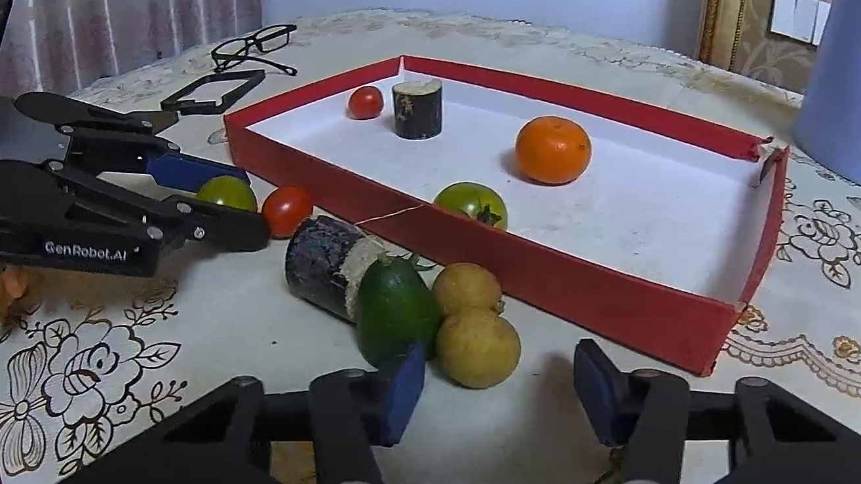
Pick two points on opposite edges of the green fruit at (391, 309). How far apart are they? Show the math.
True size ≈ 2.9 cm
Edge pixels: (355, 315), (436, 302)
Size in the image = sqrt((436 - 355)^2 + (315 - 302)^2) = 82 px
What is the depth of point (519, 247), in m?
0.183
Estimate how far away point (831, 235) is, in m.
0.259
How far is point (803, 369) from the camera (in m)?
0.170
